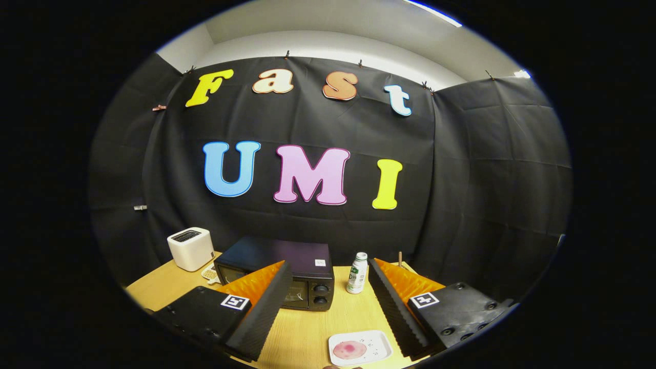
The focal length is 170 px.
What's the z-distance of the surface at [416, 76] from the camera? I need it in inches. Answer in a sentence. The z-distance from the camera to the surface at [416, 76] is 36.4 inches.
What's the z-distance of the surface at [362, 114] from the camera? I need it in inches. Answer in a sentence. The z-distance from the camera to the surface at [362, 114] is 33.2 inches.
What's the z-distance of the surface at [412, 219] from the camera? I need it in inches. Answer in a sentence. The z-distance from the camera to the surface at [412, 219] is 36.8 inches.
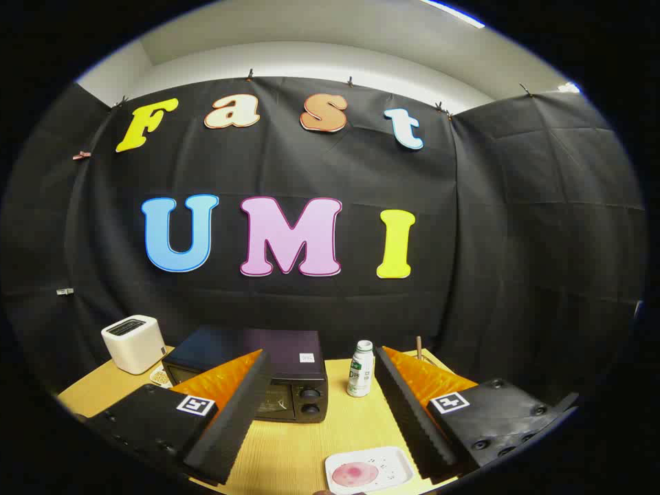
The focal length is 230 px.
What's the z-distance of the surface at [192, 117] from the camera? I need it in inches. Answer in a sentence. The z-distance from the camera to the surface at [192, 117] is 26.9 inches.
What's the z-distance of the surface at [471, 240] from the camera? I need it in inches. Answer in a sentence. The z-distance from the camera to the surface at [471, 240] is 35.7 inches.
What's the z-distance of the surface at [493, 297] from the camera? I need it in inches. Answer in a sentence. The z-distance from the camera to the surface at [493, 297] is 30.5 inches.
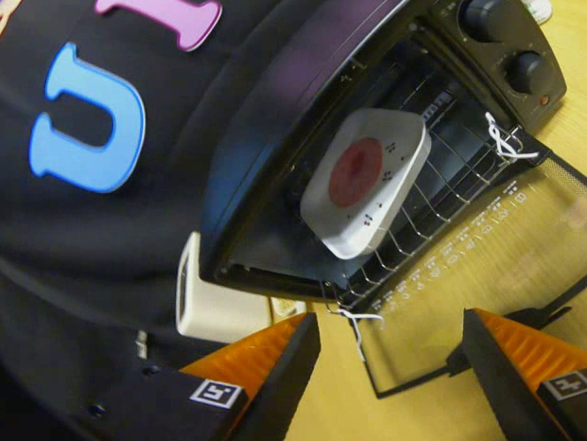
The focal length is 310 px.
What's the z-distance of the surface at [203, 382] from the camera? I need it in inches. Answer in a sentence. The z-distance from the camera to the surface at [203, 382] is 3.3 inches.
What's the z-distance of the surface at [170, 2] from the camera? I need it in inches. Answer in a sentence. The z-distance from the camera to the surface at [170, 2] is 16.3 inches.
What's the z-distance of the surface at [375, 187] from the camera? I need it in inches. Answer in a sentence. The z-distance from the camera to the surface at [375, 187] is 9.9 inches.
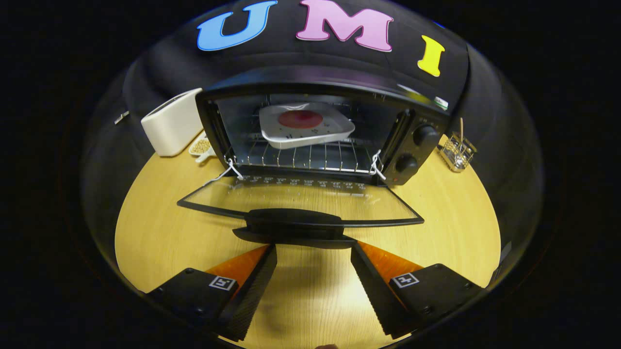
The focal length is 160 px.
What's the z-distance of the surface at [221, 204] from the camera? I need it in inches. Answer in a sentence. The z-distance from the camera to the surface at [221, 204] is 8.8 inches.
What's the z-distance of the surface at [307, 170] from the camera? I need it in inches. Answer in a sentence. The z-distance from the camera to the surface at [307, 170] is 9.4 inches.
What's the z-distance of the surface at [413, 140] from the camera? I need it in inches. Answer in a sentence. The z-distance from the camera to the surface at [413, 140] is 7.3 inches.
